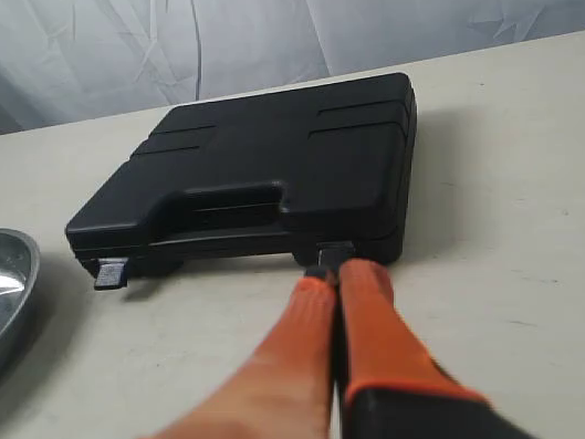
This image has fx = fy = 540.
1. So if I just push forward from here, do I pass within 5 cm of the case at <277, 165>?
No
2. Report the distance the case at <277, 165> lies ahead of the fingertips along the gripper's heading. Give it in cm. Tell me briefly.
That'd be 31 cm.
